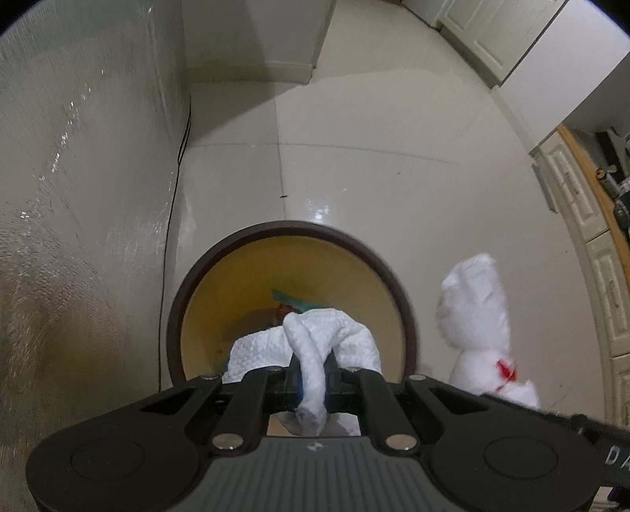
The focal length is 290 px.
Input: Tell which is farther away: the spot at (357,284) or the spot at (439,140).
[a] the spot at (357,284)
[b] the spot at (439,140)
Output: [b] the spot at (439,140)
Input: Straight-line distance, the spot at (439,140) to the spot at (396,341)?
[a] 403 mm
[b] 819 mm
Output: [b] 819 mm
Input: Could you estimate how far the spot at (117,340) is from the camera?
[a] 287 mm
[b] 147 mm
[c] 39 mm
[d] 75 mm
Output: [a] 287 mm
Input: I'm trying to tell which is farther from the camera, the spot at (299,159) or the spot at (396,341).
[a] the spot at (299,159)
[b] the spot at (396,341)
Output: [a] the spot at (299,159)
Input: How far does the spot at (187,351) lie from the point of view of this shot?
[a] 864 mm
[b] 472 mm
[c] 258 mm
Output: [c] 258 mm
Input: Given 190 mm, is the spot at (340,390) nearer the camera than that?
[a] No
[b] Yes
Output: [b] Yes
